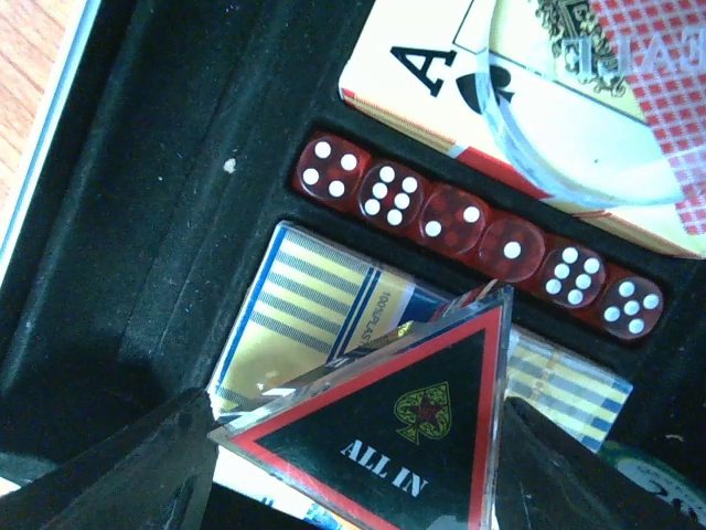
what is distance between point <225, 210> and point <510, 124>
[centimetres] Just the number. 7.7
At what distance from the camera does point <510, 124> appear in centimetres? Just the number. 8.9
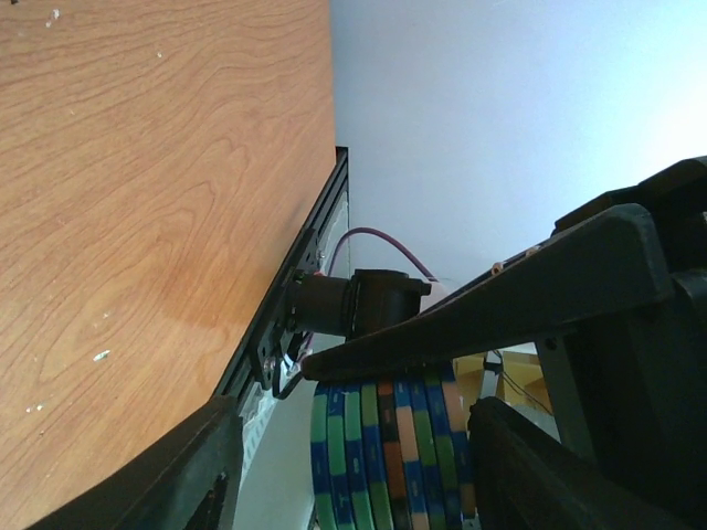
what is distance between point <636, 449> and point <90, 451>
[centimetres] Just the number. 22.5
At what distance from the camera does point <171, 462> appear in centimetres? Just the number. 6.3
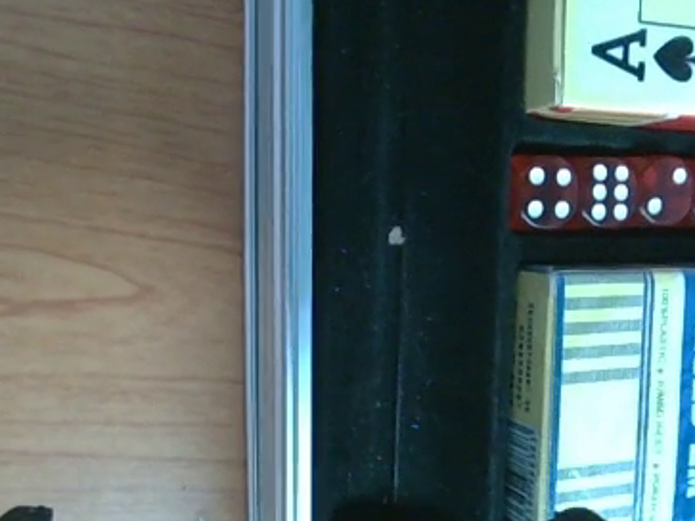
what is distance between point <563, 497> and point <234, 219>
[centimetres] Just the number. 9.0
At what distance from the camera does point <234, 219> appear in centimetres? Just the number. 15.8
